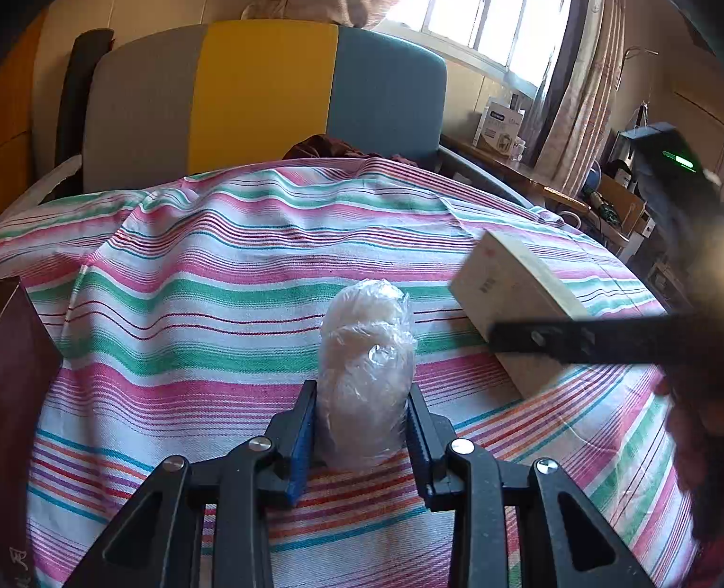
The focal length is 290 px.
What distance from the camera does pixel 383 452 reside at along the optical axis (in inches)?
3.68

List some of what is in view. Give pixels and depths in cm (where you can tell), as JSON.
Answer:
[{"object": "cluttered wooden shelf", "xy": [532, 176]}, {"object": "chair", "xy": [268, 101], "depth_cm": 62.2}, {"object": "window", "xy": [486, 20]}, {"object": "striped cloth", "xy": [235, 285], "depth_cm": 16.1}]

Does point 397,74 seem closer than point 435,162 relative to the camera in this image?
Yes

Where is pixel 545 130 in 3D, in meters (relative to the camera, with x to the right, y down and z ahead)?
(0.963, -0.885, 1.137)

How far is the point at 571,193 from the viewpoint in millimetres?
1258

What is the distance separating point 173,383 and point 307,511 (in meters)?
0.08

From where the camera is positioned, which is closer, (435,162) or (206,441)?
(206,441)

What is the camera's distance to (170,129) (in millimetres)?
564

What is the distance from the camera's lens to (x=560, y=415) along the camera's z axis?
14.0 centimetres

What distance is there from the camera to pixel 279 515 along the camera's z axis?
7.7 cm

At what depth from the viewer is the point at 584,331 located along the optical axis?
0.09 metres

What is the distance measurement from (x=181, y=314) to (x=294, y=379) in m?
0.07

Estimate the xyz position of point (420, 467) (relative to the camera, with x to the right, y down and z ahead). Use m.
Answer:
(0.017, 0.049, 0.071)

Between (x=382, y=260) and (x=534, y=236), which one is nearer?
(x=382, y=260)

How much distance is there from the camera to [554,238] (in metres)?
0.41

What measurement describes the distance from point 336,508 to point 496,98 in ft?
4.33

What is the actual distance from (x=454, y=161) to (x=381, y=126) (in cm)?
24.5

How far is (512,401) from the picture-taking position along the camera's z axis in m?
0.14
